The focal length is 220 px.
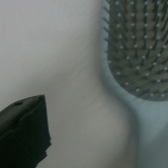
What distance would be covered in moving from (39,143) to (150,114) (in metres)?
0.072

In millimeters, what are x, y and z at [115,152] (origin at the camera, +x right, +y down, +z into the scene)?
(21, 46, 144)

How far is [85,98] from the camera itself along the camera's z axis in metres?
0.155

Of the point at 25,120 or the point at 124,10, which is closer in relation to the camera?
the point at 25,120

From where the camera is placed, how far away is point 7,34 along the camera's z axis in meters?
0.175

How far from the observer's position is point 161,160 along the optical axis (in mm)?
126

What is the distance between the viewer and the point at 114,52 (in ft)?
0.444

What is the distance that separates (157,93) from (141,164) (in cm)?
4.4

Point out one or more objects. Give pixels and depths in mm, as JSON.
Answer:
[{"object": "brush", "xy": [160, 77], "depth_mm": 127}]

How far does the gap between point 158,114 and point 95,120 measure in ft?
0.142

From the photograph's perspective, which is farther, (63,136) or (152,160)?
(63,136)

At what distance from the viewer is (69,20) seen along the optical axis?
17.0cm

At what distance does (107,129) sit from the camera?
148 millimetres

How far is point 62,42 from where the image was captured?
167mm

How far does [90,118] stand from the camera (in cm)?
15.2

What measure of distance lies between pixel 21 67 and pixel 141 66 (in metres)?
0.086

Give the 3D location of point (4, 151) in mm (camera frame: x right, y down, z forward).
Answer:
(-23, 20, 71)

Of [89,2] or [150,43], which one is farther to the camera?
[89,2]
